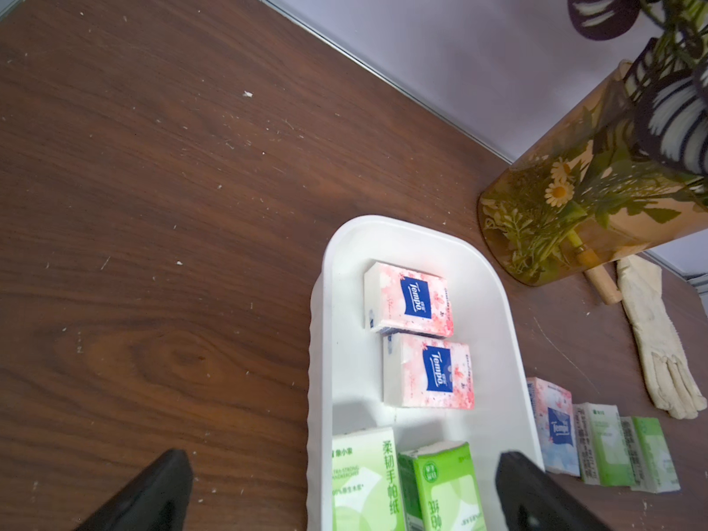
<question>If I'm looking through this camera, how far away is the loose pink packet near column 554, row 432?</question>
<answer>27.2 cm</answer>
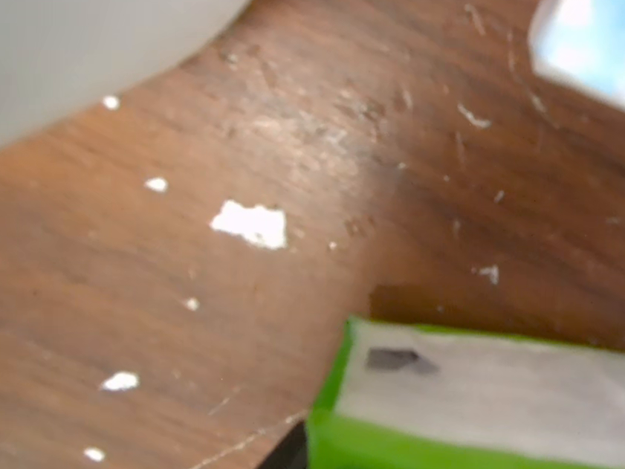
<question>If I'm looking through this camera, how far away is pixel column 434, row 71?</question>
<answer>7.6 cm</answer>
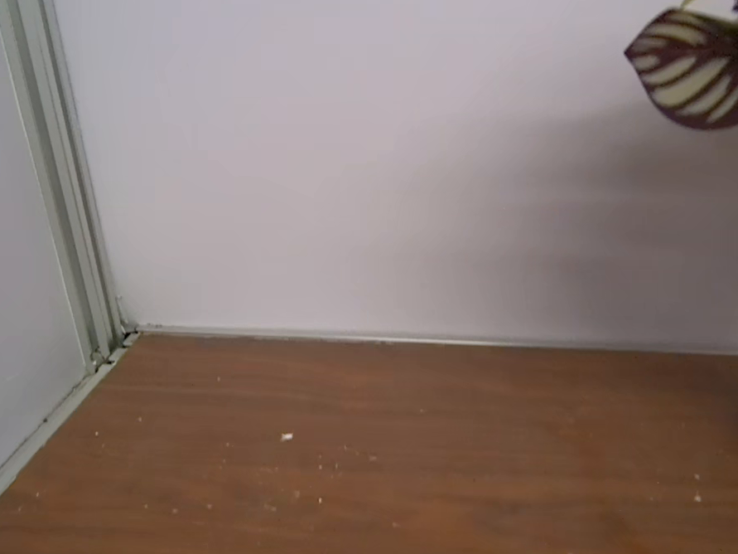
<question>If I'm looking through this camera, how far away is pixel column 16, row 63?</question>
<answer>43.3 cm</answer>
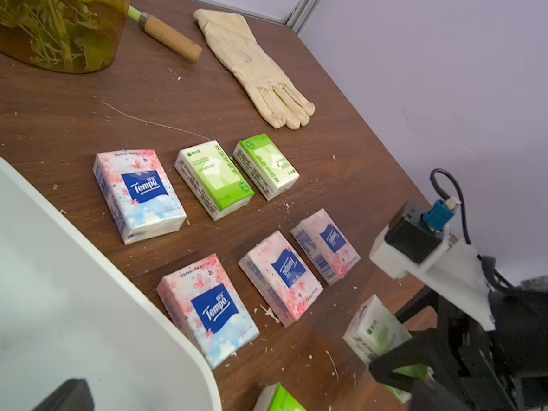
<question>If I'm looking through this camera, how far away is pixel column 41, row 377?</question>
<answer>18.1 cm</answer>
